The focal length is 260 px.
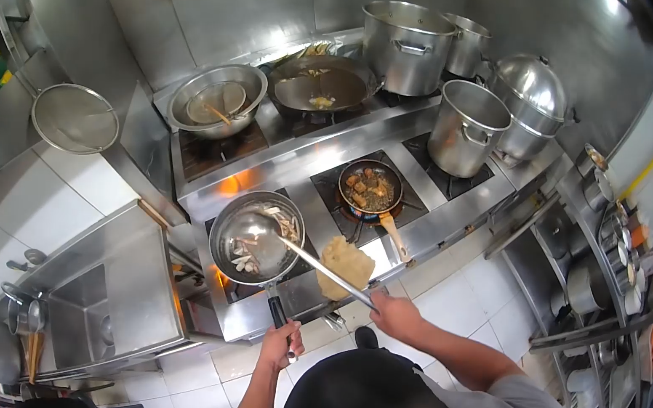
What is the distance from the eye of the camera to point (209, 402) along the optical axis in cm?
106.9

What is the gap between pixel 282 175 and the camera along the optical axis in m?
1.000

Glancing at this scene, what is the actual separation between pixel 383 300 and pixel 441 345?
15.2 cm

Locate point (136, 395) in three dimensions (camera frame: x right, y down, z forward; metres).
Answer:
(-1.253, 1.278, 1.011)

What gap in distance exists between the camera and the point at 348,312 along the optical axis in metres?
1.400

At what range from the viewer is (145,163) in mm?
589

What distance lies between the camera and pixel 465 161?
0.832m

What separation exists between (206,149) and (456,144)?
2.970 feet

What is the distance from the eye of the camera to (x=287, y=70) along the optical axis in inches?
38.07

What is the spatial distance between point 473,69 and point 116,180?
5.014ft

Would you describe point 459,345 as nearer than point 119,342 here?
Yes

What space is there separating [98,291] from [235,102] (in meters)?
1.374

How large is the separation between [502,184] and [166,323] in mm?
1460

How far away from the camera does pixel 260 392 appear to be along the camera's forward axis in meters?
0.395

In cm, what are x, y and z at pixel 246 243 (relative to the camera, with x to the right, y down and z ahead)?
(-24.3, 12.0, 75.6)

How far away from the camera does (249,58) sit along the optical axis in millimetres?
920

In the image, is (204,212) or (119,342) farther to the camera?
(204,212)

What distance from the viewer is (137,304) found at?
1.949ft

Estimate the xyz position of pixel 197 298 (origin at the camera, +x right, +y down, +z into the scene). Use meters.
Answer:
(-0.704, 0.516, 1.227)

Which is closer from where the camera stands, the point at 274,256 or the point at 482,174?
the point at 274,256

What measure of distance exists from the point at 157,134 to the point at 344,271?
0.807 metres

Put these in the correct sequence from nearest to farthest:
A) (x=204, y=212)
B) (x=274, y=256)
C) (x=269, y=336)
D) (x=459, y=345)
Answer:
(x=459, y=345)
(x=269, y=336)
(x=274, y=256)
(x=204, y=212)

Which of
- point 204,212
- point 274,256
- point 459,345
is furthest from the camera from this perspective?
point 204,212
